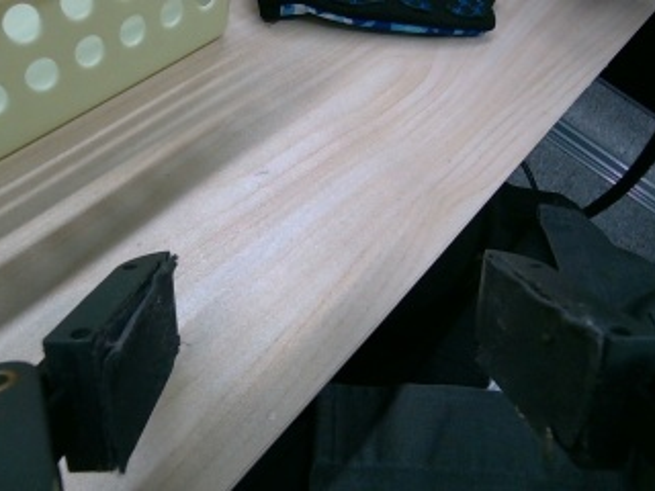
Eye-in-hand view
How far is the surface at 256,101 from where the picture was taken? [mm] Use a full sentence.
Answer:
The surface at 256,101 appears at a camera distance of 156mm.
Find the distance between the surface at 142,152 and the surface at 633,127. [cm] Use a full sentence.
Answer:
The real-world distance between the surface at 142,152 and the surface at 633,127 is approximately 161cm.
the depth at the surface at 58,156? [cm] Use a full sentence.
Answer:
The estimated depth of the surface at 58,156 from the camera is 13cm.
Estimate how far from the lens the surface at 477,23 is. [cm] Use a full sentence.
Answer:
The surface at 477,23 lies at roughly 19cm from the camera.
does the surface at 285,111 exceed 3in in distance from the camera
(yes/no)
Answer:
Yes.
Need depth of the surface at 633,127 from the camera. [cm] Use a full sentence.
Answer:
The depth of the surface at 633,127 is 138cm.
